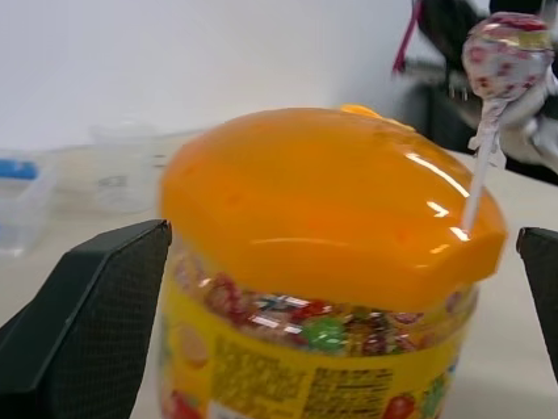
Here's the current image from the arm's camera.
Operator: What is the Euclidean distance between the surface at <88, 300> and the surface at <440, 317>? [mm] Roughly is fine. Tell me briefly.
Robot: The distance from the surface at <88, 300> to the surface at <440, 317> is 112mm.
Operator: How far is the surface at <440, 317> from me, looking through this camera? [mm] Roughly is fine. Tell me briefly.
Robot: Looking through the camera, the surface at <440, 317> is about 151mm away.
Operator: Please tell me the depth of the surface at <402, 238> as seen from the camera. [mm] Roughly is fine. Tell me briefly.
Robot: The surface at <402, 238> appears at a camera distance of 143mm.
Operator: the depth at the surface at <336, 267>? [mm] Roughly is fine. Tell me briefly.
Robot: The range from the camera to the surface at <336, 267> is 139mm.
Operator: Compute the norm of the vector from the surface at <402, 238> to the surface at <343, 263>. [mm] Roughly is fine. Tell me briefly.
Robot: The estimated distance from the surface at <343, 263> to the surface at <402, 238> is 19mm.
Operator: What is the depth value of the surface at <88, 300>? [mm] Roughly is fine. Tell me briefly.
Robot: The surface at <88, 300> lies at roughly 67mm from the camera.
